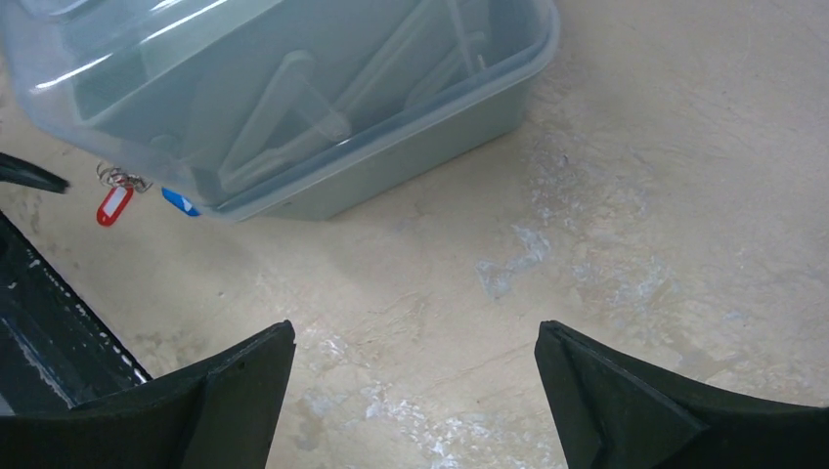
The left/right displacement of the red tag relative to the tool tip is 290 mm left.
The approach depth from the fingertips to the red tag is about 210 mm.
